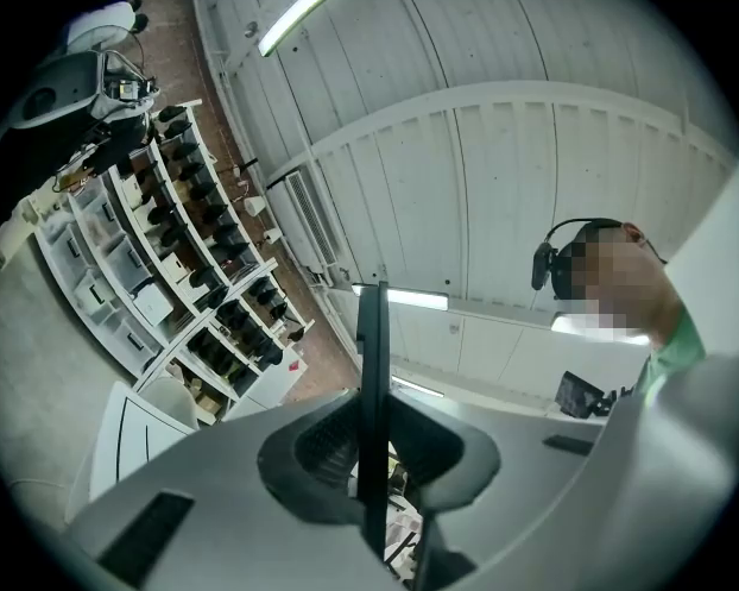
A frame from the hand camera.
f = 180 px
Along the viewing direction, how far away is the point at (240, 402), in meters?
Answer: 1.764 meters
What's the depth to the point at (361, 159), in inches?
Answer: 64.8 inches
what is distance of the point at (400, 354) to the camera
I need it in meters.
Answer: 3.865 meters
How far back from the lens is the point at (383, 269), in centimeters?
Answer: 253.7 centimeters
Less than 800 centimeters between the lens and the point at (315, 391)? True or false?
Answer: True
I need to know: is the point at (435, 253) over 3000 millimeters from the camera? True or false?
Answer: False
